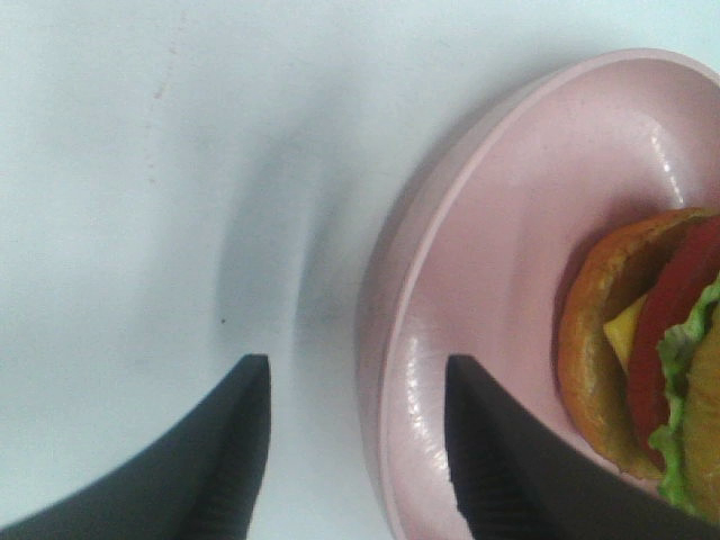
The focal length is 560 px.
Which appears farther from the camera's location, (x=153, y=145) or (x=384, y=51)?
(x=384, y=51)

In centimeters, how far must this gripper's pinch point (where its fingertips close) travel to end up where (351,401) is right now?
6.3

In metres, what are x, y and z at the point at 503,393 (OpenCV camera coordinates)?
(0.025, 0.026, 0.100)

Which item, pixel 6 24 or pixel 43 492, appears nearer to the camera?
pixel 6 24

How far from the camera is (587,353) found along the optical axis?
0.657ft

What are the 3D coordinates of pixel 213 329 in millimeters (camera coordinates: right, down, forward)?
(-41, 22, 156)

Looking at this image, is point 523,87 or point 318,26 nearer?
point 318,26

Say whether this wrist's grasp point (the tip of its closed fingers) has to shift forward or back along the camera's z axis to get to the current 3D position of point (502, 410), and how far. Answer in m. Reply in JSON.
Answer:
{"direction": "back", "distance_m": 0.027}

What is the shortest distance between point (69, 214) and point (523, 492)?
0.116 m

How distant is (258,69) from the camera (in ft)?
0.493

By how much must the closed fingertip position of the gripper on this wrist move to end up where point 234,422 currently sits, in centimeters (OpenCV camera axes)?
(-2.0, -0.4, -3.2)

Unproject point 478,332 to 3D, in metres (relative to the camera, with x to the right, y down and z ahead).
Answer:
(0.042, 0.029, 0.197)

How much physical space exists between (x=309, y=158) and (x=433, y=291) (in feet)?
0.196

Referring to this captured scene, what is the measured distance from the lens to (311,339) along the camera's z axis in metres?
0.171

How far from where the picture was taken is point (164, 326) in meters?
0.150

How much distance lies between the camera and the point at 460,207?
0.182 meters

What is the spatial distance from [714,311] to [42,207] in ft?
0.598

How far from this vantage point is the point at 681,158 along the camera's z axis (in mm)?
224

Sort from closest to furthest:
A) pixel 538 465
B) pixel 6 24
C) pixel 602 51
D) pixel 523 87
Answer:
pixel 538 465
pixel 6 24
pixel 523 87
pixel 602 51

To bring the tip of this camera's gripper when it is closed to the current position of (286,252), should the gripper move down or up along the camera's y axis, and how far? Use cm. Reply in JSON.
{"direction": "up", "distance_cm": 3.0}

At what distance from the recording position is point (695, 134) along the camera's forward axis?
0.218m

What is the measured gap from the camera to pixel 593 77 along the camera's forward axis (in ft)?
0.617

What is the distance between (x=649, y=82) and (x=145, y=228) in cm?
17.4

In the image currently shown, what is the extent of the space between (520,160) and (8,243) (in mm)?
153

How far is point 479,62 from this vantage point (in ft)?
0.603

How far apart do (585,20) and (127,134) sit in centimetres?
16.1

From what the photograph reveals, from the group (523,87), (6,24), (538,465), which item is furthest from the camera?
(523,87)
